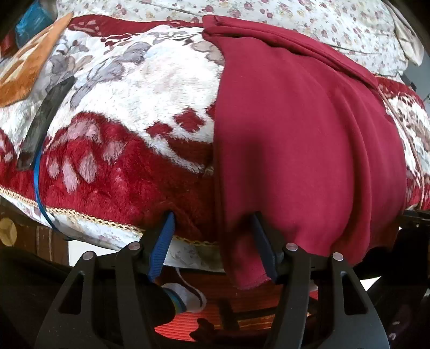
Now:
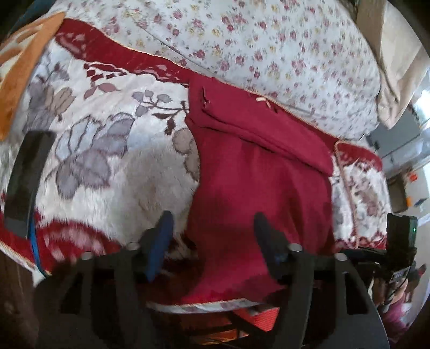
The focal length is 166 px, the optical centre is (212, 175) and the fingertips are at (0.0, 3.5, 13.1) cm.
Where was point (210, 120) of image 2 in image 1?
[227, 28]
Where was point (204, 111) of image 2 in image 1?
[219, 24]
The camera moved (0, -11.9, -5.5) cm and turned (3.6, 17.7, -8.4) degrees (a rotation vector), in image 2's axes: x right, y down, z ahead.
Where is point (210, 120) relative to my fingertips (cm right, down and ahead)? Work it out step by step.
In image 1: (227, 28)
Lens distortion: too large to triangulate
Depth by eye ~ 24.0 cm
Right of the camera ~ -0.4 cm
Down from the camera ~ -8.4 cm
From the fingertips = (right, down, depth) - fingertips = (-0.4, -8.4, 24.0) - (0.0, 3.5, 13.1) = (-0.4, -11.9, 10.9) cm
Between the fingers? no
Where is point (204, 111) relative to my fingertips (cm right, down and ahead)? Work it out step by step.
In image 1: (219, 24)
Lens distortion: too large to triangulate
Depth by eye ~ 24.0 cm
Right of the camera ~ -1.2 cm
Down from the camera ~ -9.9 cm
From the fingertips = (right, down, depth) - fingertips = (-1.2, -9.9, 24.0) - (0.0, 3.5, 13.1) = (-1.2, -13.4, 10.9) cm
Between the fingers? no
